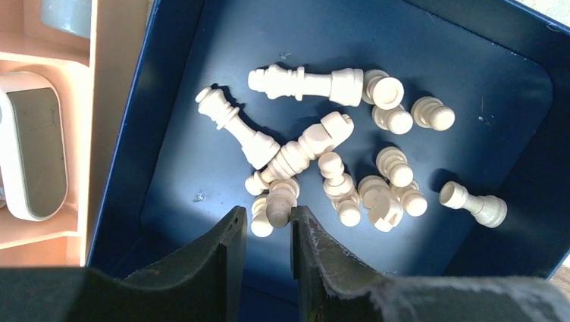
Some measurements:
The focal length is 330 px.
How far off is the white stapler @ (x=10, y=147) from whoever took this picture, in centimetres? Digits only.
13.2
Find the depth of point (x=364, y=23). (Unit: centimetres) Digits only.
15.8
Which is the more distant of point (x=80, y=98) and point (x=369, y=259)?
point (x=369, y=259)
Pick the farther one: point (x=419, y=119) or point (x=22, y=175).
point (x=419, y=119)
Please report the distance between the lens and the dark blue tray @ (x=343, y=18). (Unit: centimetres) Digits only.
15.8
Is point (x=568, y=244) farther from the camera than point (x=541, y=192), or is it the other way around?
point (x=541, y=192)
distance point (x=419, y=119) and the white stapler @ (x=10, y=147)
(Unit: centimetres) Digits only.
18.2
